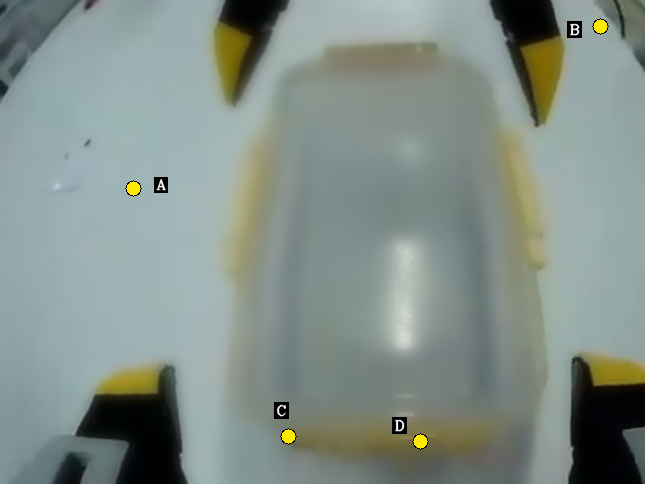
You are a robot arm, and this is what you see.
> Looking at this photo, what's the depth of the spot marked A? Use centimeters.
24.9 centimeters.
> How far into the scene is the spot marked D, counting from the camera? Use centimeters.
14.7 centimeters.
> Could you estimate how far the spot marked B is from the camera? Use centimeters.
23.1 centimeters.
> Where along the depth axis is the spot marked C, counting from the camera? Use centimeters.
16.1 centimeters.
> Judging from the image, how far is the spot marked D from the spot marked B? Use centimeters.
44.4 centimeters.
